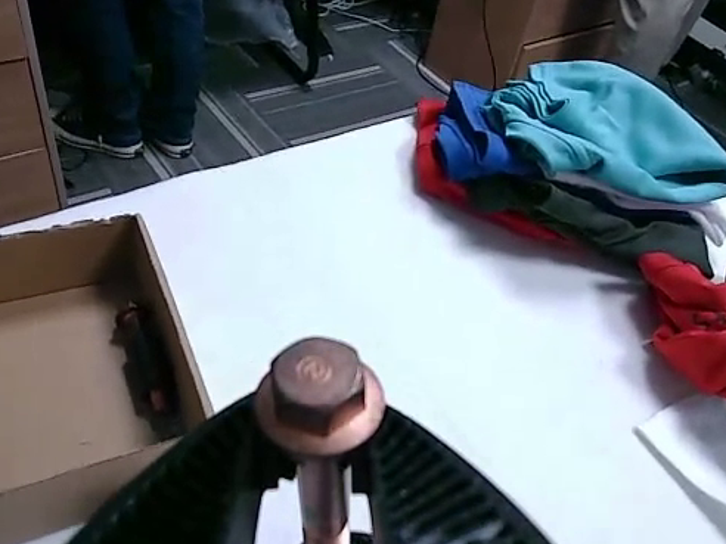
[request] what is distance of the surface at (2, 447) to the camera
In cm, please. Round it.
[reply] Approximately 33 cm.
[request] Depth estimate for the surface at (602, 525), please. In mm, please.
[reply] The depth is 351 mm.
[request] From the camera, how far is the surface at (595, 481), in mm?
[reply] About 368 mm from the camera.
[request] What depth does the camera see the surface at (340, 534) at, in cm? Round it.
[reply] Roughly 13 cm.
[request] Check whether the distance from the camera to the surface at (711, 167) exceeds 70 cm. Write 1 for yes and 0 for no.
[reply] 0
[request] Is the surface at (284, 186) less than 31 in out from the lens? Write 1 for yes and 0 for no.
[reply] 1
